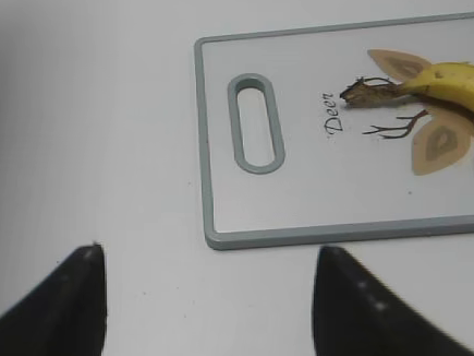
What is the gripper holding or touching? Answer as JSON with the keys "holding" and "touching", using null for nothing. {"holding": null, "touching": null}
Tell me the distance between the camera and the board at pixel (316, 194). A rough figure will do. Approximately 0.40 m.
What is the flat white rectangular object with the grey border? It is a board with a picture and a word on it.
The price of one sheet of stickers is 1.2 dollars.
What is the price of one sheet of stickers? 1.2 dollars
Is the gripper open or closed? It is open.
